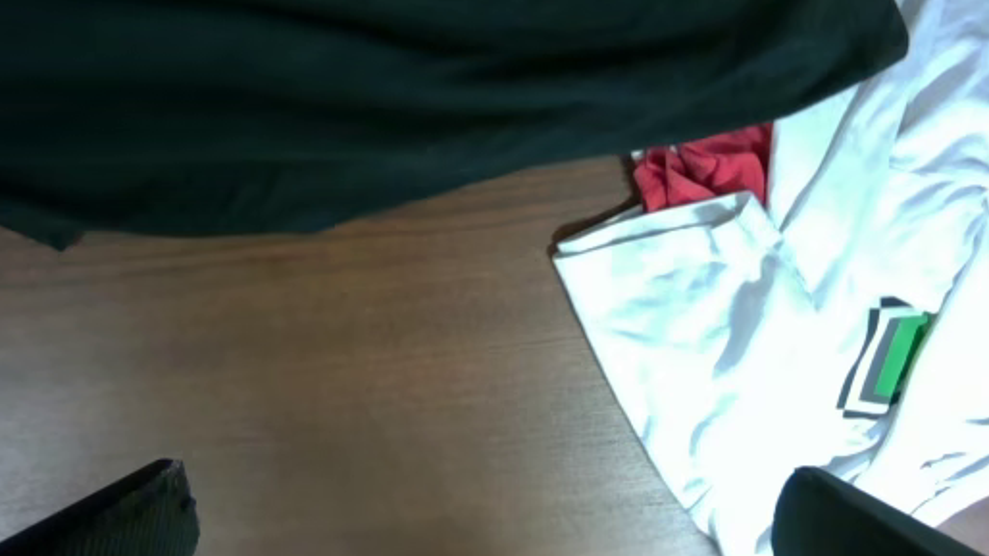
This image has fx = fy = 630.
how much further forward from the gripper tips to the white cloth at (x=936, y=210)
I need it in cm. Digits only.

25.1

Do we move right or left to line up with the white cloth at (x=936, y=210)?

right

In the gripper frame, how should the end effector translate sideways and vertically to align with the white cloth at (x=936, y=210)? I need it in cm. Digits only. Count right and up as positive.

24.6, -4.1

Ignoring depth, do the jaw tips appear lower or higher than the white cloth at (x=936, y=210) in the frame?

lower

